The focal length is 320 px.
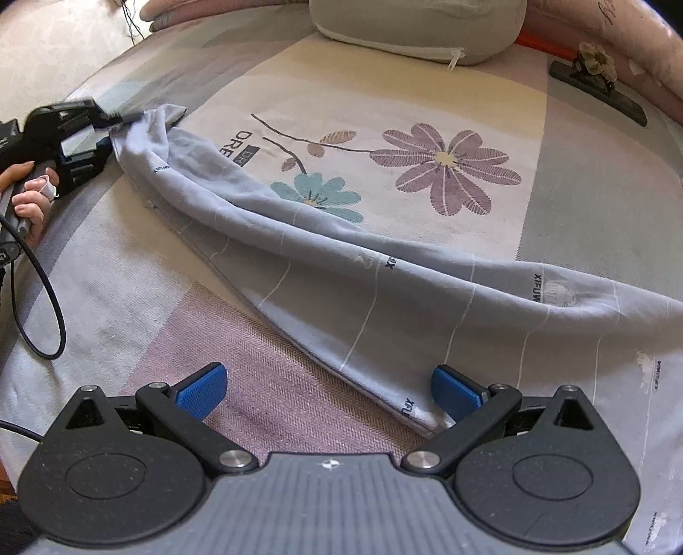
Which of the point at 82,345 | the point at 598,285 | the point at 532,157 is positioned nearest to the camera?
the point at 598,285

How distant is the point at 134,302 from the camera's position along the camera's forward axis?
0.190m

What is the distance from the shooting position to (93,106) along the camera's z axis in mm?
212

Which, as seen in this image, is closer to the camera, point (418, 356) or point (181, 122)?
point (418, 356)

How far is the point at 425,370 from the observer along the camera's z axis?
148 millimetres

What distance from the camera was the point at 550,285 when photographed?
0.146m

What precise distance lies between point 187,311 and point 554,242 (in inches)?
9.46

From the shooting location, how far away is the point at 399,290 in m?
0.158

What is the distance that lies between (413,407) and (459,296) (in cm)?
5.7

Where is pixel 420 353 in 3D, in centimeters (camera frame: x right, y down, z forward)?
(4.4, 3.0, 15.1)

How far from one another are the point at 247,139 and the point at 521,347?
0.263 metres

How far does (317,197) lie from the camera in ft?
0.690

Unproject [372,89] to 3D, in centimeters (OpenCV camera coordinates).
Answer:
(4.0, -20.6, 27.0)

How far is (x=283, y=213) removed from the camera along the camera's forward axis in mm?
201

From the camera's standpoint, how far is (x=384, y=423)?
14.0 cm

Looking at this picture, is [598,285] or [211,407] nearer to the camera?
[211,407]

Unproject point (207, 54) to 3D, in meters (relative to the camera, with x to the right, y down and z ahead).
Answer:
(-0.213, -0.410, 0.398)

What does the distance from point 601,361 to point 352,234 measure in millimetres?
170

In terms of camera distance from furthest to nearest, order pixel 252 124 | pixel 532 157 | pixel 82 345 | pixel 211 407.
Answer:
pixel 252 124, pixel 532 157, pixel 82 345, pixel 211 407

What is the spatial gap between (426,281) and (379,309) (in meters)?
0.029

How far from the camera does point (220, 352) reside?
16.7 cm

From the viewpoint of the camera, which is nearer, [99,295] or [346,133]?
[99,295]

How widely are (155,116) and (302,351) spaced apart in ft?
1.013
